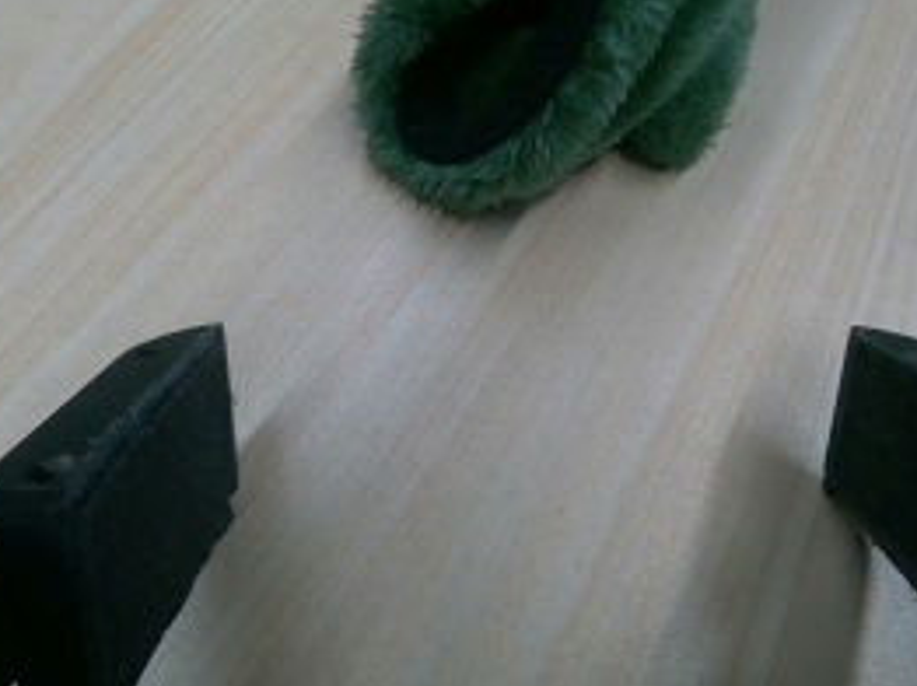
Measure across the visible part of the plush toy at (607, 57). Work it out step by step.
True span: about 6.0 cm
Edge pixels: (355, 57), (743, 57)
Span in pixels = 743 - 355 = 388 px
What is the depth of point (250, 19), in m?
0.145
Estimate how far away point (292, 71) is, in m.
0.139
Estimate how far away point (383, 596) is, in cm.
9.6
